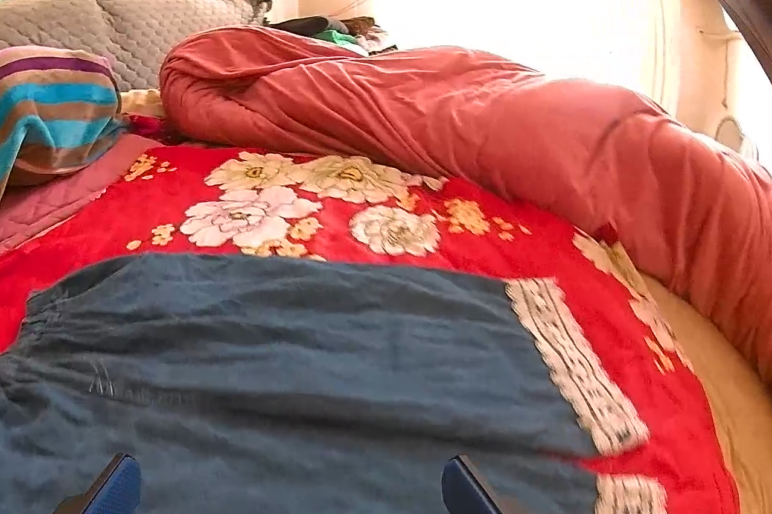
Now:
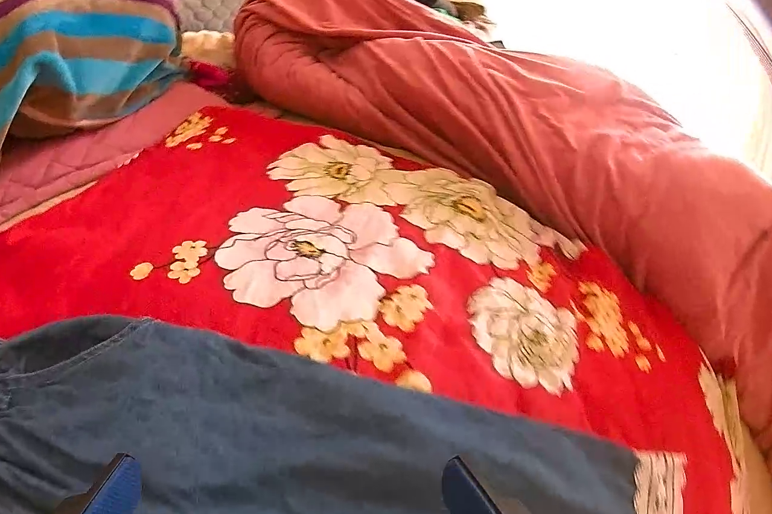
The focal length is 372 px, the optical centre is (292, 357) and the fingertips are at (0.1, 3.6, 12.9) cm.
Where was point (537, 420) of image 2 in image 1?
[405, 267]
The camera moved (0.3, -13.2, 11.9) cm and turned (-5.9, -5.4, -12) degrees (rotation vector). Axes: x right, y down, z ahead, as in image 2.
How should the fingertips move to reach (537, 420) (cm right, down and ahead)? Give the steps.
Same point in image 1: (405, 267)
Lens distortion: too large to triangulate
Depth by eye ≈ 19.2 cm
Right of the camera ≈ 15.2 cm
Down from the camera ≈ 4.0 cm
Offset = (right, down, depth) - fingertips = (15.2, 4.0, 19.2) - (0.1, 3.6, 12.9) = (15.1, 0.4, 6.3) cm
Between the fingers? no
